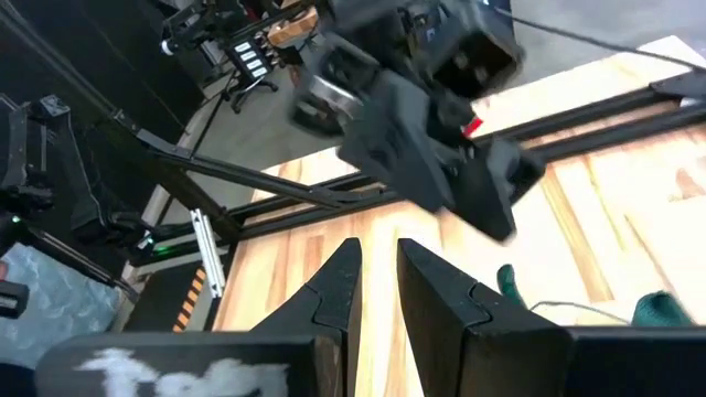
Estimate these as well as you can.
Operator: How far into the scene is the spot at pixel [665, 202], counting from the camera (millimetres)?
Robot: The camera is 388mm from the spot at pixel [665, 202].
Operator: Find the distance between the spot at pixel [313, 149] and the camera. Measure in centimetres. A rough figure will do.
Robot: I'd estimate 218cm.
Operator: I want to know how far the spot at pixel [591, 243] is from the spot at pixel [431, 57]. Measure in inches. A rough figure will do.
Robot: I get 12in.
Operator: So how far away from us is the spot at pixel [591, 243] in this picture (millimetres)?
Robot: It's about 395mm away.
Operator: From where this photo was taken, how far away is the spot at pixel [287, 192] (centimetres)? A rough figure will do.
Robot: Depth: 56cm.
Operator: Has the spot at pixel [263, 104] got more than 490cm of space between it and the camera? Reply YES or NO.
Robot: NO
